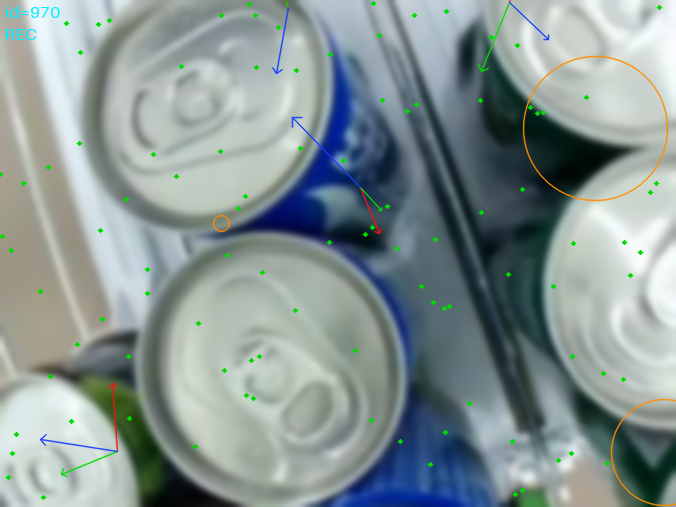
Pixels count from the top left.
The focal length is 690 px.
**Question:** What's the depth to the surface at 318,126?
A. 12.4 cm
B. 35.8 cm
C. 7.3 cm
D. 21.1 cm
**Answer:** A

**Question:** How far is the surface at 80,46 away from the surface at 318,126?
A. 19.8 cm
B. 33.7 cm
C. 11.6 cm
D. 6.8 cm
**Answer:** A

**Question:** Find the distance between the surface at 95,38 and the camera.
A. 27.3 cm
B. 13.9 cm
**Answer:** A

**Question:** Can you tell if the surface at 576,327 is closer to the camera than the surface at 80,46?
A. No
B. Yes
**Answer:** B

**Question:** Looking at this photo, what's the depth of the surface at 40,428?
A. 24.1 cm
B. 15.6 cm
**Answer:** B

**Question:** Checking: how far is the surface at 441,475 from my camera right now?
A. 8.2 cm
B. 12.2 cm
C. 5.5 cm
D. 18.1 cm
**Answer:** B

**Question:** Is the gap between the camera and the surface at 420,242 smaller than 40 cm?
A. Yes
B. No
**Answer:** A

